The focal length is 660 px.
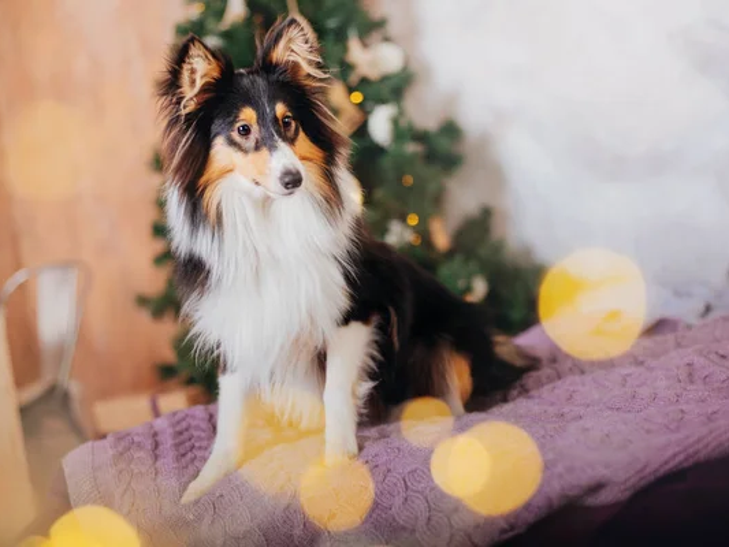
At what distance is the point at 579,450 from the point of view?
1.23 m

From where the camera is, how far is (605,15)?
8.43 feet

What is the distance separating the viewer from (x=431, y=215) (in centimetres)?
289

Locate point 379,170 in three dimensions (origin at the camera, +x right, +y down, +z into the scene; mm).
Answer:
(64, -441, 2842)

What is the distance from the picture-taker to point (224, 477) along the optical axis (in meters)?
1.48

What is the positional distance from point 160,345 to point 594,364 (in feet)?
8.54

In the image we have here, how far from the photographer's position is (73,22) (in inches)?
143

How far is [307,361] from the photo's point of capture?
1606mm

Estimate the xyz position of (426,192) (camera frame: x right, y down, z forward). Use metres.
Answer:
(0.26, -0.35, 2.86)

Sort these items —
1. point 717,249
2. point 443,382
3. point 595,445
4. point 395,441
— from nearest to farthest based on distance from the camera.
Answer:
point 595,445 → point 395,441 → point 443,382 → point 717,249

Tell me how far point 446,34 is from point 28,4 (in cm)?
231

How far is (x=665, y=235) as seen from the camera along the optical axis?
2564 mm

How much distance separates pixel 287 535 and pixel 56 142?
10.3ft

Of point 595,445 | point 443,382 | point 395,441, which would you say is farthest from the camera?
point 443,382

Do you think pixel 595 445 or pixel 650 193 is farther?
pixel 650 193

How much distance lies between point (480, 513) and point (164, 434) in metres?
0.94

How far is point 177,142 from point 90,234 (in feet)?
8.17

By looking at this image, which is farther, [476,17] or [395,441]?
[476,17]

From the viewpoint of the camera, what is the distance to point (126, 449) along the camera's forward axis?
1.66 m

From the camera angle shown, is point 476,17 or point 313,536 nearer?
point 313,536

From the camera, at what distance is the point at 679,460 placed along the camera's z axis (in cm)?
119

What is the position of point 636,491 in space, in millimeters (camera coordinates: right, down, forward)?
(471, 377, 1163)

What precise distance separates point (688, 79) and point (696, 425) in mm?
1567
